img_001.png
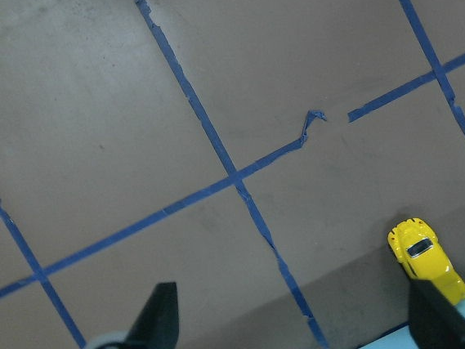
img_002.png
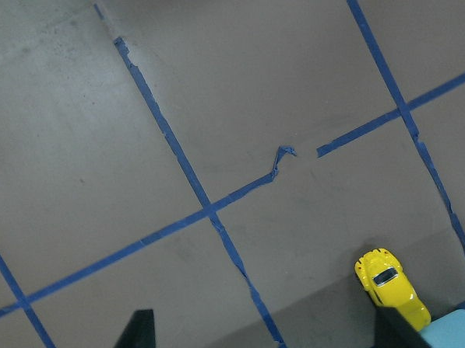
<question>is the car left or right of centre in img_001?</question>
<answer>right</answer>
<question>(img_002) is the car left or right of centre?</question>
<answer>right</answer>
